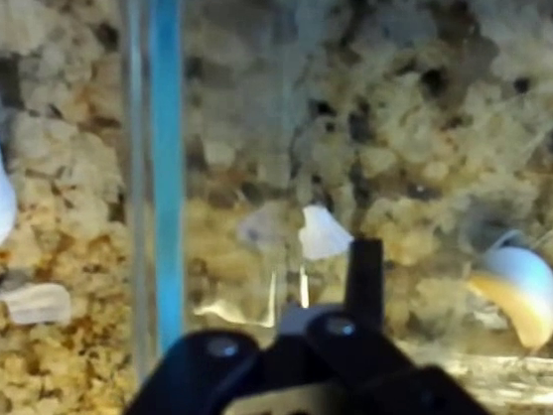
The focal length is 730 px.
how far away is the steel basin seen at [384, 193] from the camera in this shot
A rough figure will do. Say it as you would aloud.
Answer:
no steel basin in view
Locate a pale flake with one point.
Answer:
[323, 233]
